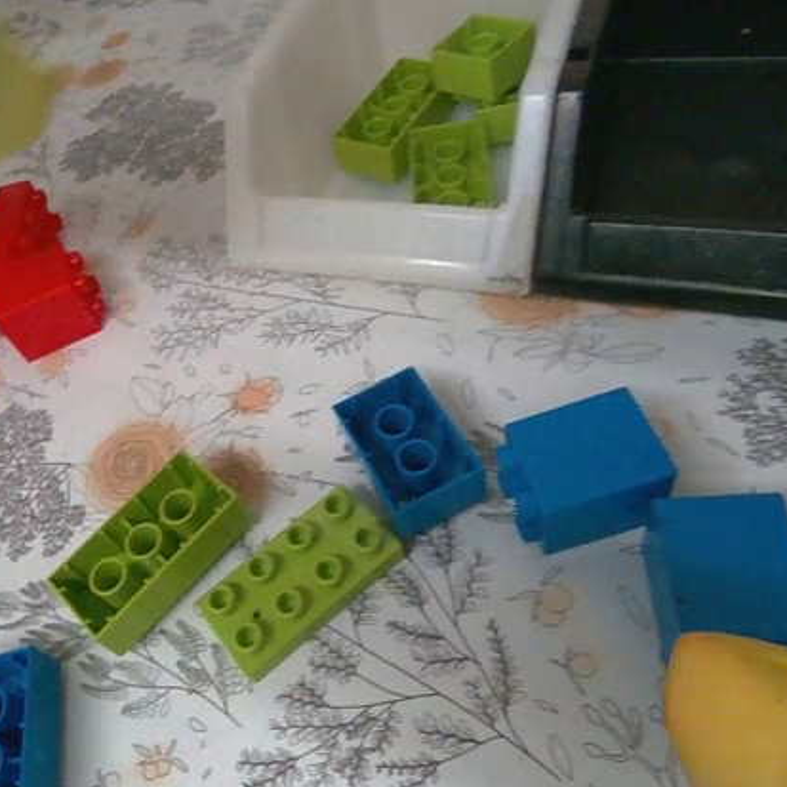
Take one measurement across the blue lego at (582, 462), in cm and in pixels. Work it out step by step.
Real size: about 4.1 cm
Endpoints: (564, 407), (607, 535)
Size in pixels = sqrt((607 - 564)^2 + (535 - 407)^2) = 135 px
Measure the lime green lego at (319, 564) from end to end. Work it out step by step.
Real size: about 6.3 cm
Endpoints: (224, 643), (377, 516)
Size in pixels = sqrt((377 - 224)^2 + (643 - 516)^2) = 199 px
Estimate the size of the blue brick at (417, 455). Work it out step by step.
Real size: about 5.1 cm
Endpoints: (380, 383), (449, 516)
Size in pixels = sqrt((449 - 380)^2 + (516 - 383)^2) = 150 px
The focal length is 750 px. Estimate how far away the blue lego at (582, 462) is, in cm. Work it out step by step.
Distance from the camera = focal length * real size / size in pixels = 750 * 4.1 / 135 = 22.8 cm
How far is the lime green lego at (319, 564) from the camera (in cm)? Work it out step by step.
Distance from the camera = focal length * real size / size in pixels = 750 * 6.3 / 199 = 23.7 cm
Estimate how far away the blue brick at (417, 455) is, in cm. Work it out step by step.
Distance from the camera = focal length * real size / size in pixels = 750 * 5.1 / 150 = 25.5 cm
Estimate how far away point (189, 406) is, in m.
0.305
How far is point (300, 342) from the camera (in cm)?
30.9
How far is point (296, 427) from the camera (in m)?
0.284
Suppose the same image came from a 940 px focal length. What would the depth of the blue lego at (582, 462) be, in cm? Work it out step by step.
Distance from the camera = focal length * real size / size in pixels = 940 * 4.1 / 135 = 28.5 cm
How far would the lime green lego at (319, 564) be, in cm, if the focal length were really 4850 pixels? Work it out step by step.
Distance from the camera = focal length * real size / size in pixels = 4850 * 6.3 / 199 = 153.5 cm
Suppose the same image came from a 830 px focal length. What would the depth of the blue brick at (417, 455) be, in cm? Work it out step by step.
Distance from the camera = focal length * real size / size in pixels = 830 * 5.1 / 150 = 28.2 cm
